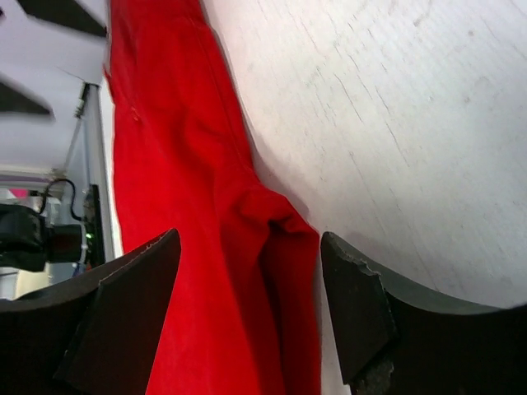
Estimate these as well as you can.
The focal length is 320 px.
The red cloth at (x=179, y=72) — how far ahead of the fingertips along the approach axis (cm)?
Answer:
Approx. 15.5 centimeters.
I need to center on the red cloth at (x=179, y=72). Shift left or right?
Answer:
Left.
